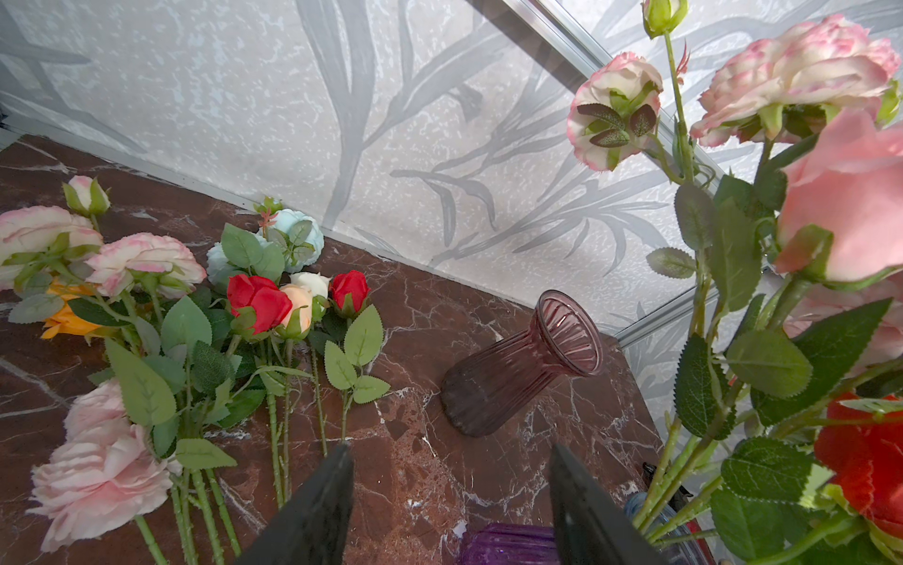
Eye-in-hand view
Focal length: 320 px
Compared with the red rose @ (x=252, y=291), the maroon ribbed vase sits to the right in the photo.
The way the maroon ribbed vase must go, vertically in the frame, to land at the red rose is up.
